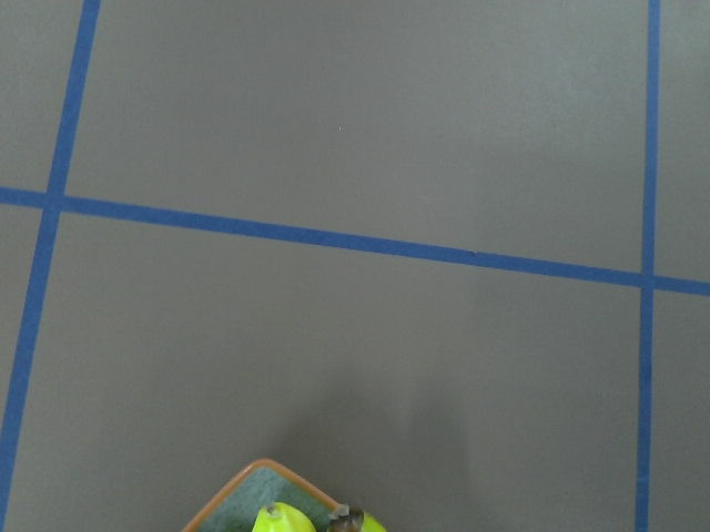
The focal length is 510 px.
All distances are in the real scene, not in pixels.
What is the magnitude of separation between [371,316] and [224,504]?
141mm

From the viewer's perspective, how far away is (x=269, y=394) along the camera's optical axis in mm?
322

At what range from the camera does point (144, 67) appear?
1.087 ft

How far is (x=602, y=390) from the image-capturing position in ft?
1.177

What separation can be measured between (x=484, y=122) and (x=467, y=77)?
35mm

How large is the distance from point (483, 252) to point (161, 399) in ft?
0.752

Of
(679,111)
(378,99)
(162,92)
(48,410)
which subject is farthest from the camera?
(679,111)

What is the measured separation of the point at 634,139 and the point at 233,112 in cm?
29.2

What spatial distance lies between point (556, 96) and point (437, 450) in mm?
266

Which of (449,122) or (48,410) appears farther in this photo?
(449,122)

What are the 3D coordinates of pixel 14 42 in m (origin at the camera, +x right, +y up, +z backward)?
(-0.213, 0.141, -0.320)

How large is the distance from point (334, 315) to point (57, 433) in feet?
0.583

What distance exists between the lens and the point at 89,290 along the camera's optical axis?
0.312 meters

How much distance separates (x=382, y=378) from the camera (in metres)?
0.335

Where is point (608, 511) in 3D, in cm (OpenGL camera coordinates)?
(17.3, -16.6, -35.0)

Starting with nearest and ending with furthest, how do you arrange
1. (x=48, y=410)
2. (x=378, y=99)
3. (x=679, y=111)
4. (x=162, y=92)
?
(x=48, y=410), (x=162, y=92), (x=378, y=99), (x=679, y=111)

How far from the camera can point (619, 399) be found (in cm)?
36.0

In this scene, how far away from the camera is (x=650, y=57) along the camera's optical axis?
0.395 metres

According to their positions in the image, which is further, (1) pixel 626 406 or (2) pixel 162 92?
(1) pixel 626 406

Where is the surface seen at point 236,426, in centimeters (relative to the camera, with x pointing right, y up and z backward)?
(-7.3, -9.7, -31.7)

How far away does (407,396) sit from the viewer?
336 mm

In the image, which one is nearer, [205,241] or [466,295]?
[205,241]

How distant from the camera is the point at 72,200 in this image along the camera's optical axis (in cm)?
31.5
